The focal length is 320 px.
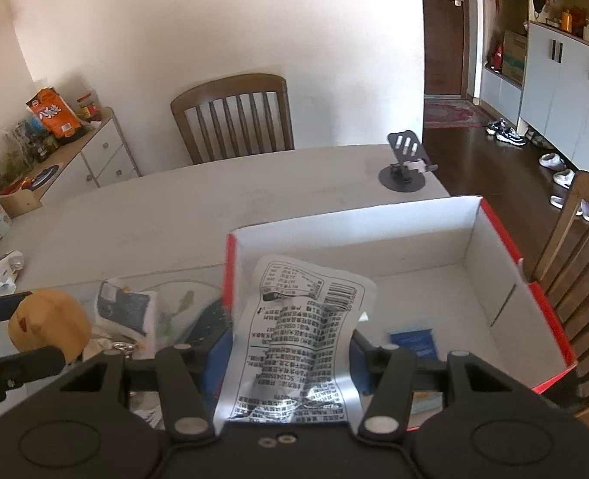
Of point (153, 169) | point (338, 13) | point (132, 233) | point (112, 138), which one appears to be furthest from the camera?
point (153, 169)

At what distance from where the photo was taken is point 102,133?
1.06 meters

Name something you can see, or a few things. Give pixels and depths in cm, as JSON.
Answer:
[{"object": "white-and-blue pouch", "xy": [126, 308], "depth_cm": 33.3}, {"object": "silver printed packet", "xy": [299, 339], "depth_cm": 13.1}]

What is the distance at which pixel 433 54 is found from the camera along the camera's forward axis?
7.753ft

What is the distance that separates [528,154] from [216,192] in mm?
2352

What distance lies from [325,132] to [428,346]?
1.14 metres

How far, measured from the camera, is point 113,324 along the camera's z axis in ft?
1.16

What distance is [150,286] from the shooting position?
0.43 m

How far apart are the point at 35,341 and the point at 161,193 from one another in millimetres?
514

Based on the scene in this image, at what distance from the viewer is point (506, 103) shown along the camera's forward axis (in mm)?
2070

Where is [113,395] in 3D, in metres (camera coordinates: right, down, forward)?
(-0.041, 0.035, 0.058)

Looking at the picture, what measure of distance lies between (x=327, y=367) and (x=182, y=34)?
1246mm

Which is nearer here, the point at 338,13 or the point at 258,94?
the point at 338,13

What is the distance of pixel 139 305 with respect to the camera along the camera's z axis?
0.33 metres

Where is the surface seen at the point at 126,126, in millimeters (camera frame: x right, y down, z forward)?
(-720, -501, 1200)

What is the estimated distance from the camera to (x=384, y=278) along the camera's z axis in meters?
0.38

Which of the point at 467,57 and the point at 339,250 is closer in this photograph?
the point at 339,250

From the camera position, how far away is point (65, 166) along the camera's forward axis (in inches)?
32.96
